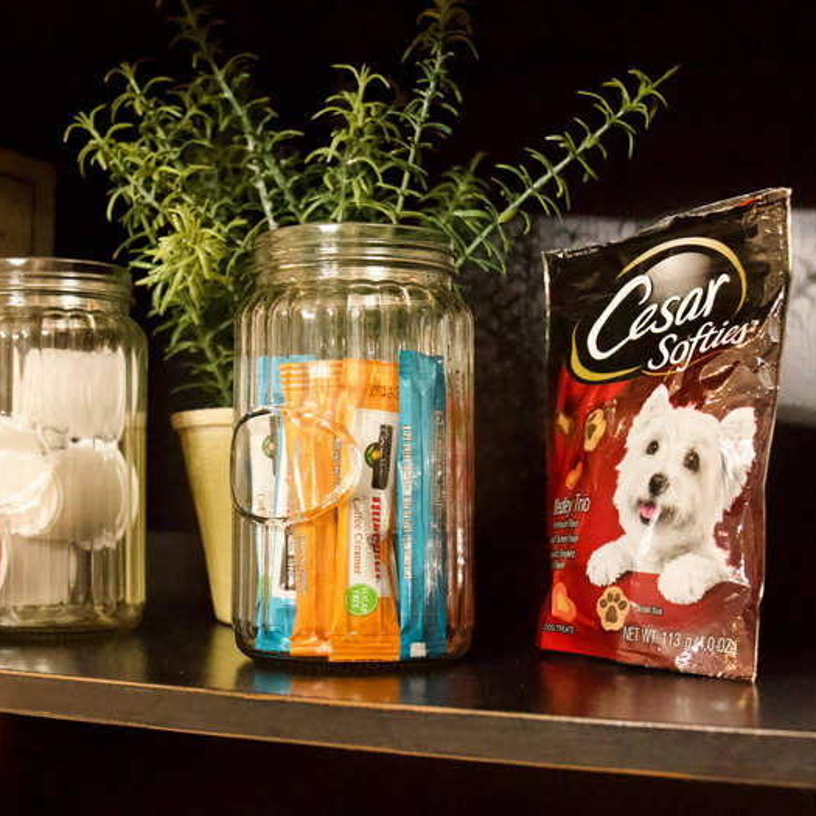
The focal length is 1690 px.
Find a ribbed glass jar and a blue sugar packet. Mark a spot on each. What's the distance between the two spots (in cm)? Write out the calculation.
Ribbed glass jar: at (353, 448), depth ≈ 64.2 cm
Blue sugar packet: at (421, 505), depth ≈ 65.3 cm
Offset in the image plane ≈ 3.5 cm
Depth offset = 65.3 - 64.2 = 1.1 cm
Distance = sqrt(offset in the image plane^2 + depth offset^2) = sqrt(3.5^2 + 1.1^2) = 3.7 cm
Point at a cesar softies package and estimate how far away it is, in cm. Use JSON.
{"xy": [664, 437], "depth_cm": 66.6}
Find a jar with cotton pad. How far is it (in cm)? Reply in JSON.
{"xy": [42, 451], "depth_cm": 74.0}
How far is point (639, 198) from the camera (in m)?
0.811
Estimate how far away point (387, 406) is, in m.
0.649
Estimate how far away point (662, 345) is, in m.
0.675
